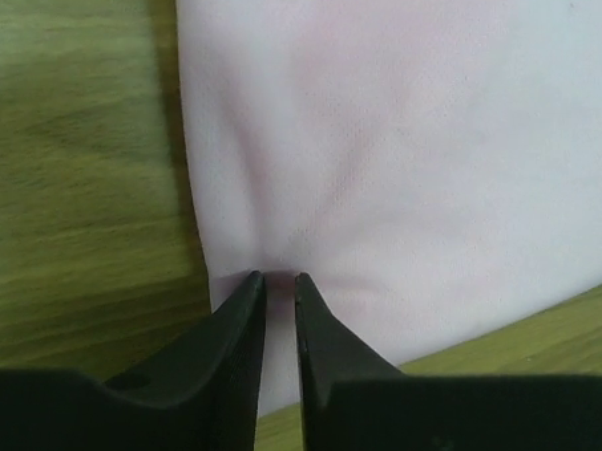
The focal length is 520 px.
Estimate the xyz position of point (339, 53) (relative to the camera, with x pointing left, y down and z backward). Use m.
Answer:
(-0.011, -0.049, -0.147)

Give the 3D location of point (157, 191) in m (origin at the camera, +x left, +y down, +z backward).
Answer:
(0.038, -0.009, -0.137)

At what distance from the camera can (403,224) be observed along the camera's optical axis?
174 mm

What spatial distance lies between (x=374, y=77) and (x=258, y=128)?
4.0cm

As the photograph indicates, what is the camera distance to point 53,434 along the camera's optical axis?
34 mm

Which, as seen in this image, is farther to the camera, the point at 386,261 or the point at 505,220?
the point at 505,220

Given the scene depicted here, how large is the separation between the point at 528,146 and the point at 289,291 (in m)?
0.107

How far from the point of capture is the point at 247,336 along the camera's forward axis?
0.111 meters

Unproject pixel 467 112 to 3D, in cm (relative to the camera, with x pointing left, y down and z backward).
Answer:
(-5.6, -3.8, -17.4)

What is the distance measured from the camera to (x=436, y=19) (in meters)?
0.159

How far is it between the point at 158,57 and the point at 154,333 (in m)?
0.074

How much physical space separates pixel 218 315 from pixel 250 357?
0.50 inches

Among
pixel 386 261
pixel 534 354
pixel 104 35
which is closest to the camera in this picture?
pixel 104 35

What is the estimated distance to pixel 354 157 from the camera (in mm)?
157

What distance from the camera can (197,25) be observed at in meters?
0.128

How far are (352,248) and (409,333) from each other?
0.043 m

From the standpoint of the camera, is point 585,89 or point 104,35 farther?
point 585,89

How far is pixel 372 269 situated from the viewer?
17.2 centimetres

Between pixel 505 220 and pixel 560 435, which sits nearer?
pixel 560 435

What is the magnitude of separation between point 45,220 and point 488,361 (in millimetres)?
176

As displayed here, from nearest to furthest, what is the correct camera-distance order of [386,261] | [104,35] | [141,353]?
[104,35]
[141,353]
[386,261]

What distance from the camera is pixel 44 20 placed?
11.7 centimetres

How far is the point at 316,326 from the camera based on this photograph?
101 mm
